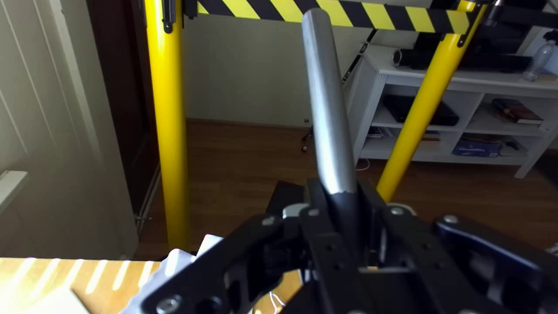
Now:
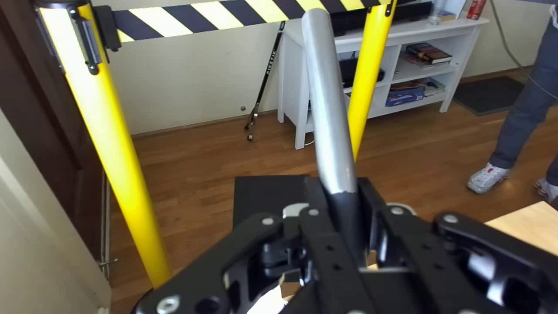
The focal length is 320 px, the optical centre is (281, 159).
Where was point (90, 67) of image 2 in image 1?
[166, 25]
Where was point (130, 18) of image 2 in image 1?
out of view
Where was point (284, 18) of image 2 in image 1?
[349, 25]
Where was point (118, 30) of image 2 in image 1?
[198, 2]
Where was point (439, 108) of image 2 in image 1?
[514, 173]
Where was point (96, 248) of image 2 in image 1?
[139, 203]
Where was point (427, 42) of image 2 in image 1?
[517, 99]
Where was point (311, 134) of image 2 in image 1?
[364, 161]
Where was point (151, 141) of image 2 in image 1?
[214, 128]
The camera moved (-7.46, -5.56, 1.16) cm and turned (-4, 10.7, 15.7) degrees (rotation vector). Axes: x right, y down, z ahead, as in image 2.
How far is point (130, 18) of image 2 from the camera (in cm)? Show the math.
In image 1: out of view, so can't triangulate
Estimated depth: about 53.0 cm
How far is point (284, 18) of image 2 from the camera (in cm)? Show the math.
In image 1: (349, 25)
Lens distortion: small
Corrected for the turn = (349, 25) rotated by (4, -10.7, -15.7) degrees = (248, -6)
Shift in x = 248 - 284 = -36 px
Pixels from centre = 248 - 281 = -33 px
Depth = (focal length * move right - pixels from centre * move ahead) / shift = (320 * (-7.46) - (-33) * 1.16) / (-36) = (-2387.2 - (-38.28)) / (-36) = -2348.92 / (-36) = 65.2 cm
